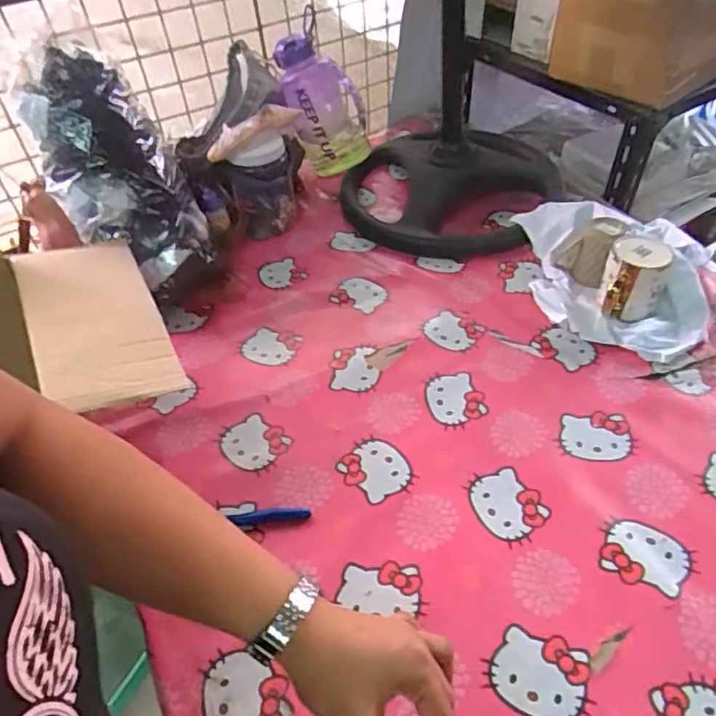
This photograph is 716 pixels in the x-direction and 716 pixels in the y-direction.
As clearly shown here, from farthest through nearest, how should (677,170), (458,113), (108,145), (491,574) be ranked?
(458,113)
(677,170)
(108,145)
(491,574)

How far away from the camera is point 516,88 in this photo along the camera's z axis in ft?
4.169

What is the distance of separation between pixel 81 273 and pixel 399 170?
63.7 centimetres

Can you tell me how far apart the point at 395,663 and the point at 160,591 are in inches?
5.96

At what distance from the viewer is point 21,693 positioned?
203 millimetres

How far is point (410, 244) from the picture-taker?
941 mm

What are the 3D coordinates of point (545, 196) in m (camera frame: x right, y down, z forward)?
(0.334, -0.289, 1.011)

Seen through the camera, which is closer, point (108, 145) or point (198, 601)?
point (198, 601)

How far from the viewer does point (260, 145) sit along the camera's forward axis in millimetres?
921

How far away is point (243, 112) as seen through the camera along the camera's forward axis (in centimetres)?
91.2

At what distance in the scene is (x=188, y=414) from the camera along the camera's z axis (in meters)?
0.750

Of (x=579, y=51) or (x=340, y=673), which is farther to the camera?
(x=579, y=51)

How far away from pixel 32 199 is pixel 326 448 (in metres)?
0.593

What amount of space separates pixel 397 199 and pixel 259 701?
0.815 metres

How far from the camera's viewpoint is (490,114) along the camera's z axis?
1.394m

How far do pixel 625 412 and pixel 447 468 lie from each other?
0.233 meters

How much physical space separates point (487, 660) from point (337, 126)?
0.929 m

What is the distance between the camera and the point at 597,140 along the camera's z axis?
122.9 centimetres

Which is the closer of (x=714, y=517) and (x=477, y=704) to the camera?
(x=477, y=704)

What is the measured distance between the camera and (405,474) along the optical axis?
0.664 meters

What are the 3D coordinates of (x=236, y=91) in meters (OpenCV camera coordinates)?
(-0.203, -0.447, 0.956)

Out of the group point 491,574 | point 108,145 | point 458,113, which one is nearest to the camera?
point 491,574

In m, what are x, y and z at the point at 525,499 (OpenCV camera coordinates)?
(0.184, 0.154, 0.632)
